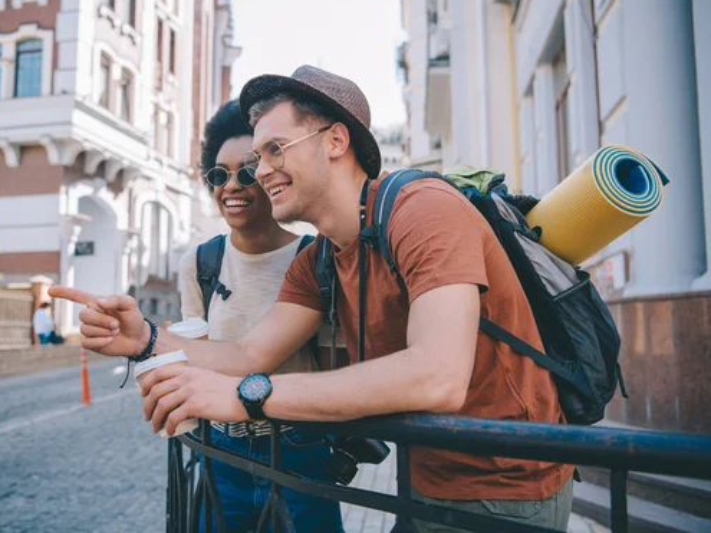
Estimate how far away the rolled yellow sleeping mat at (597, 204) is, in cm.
148.7
